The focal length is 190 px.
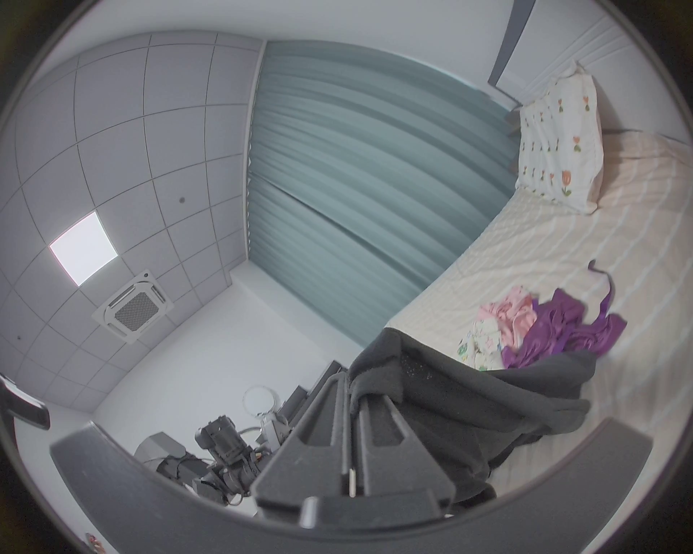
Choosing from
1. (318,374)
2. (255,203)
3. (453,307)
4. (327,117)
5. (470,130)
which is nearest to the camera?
(453,307)

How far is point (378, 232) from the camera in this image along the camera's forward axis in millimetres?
1732

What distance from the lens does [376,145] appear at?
4.190 feet

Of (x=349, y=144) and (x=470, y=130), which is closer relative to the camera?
(x=470, y=130)

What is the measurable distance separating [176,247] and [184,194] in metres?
0.70

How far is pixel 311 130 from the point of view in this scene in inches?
56.38

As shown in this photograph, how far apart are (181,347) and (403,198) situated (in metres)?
3.80

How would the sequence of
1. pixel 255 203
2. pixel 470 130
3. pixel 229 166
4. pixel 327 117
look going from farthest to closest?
1. pixel 255 203
2. pixel 229 166
3. pixel 327 117
4. pixel 470 130

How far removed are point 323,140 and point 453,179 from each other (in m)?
1.16

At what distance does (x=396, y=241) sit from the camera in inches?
66.67

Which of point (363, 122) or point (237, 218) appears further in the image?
point (237, 218)

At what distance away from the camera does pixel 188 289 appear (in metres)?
2.38

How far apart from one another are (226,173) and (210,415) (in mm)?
3361

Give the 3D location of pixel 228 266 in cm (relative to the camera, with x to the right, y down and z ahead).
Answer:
(-208.3, -20.2, 298.5)

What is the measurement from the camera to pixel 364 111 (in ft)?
3.79

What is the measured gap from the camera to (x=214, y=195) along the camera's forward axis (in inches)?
76.42

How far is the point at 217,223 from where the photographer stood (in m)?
2.25

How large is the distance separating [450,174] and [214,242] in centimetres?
298.8

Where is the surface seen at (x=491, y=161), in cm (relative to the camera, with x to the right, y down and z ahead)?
(100.8, -80.4, 95.3)

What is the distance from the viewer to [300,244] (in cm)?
239.8

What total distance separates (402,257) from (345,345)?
1876 millimetres

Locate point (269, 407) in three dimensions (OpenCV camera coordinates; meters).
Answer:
(-1.144, 1.921, 2.323)
